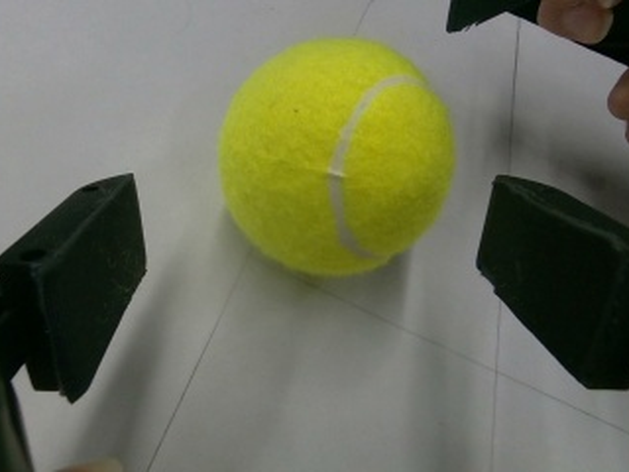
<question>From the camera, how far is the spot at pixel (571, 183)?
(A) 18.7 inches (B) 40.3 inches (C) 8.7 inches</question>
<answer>C</answer>
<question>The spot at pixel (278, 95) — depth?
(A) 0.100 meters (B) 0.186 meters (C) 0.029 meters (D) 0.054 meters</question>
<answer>A</answer>
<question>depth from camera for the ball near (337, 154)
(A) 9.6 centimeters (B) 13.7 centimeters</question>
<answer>A</answer>
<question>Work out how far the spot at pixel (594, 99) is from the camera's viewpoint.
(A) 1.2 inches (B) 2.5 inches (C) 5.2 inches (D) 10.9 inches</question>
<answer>D</answer>
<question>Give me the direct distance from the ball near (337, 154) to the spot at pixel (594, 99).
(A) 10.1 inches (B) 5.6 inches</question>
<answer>A</answer>
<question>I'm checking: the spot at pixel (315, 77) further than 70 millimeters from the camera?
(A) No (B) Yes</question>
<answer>B</answer>
